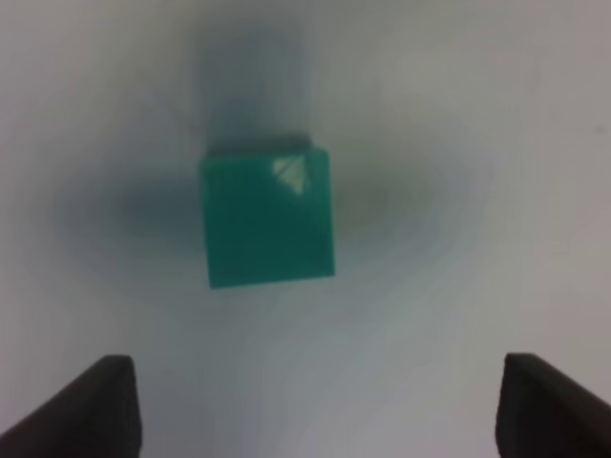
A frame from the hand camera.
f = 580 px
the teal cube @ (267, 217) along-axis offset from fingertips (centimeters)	5.8
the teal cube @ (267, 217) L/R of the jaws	left
